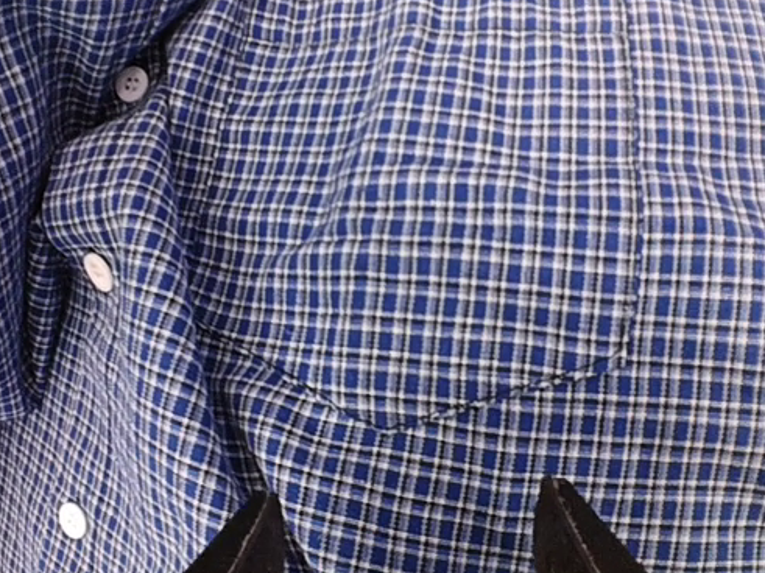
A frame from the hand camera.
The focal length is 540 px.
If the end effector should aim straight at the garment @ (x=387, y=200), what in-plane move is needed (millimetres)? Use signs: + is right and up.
(-3, 37)
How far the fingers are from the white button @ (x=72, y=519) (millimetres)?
127
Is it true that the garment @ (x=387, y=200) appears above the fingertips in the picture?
yes
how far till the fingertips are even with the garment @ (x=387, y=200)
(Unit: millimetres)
67
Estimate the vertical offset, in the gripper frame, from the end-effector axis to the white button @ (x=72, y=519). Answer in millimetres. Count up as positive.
-57
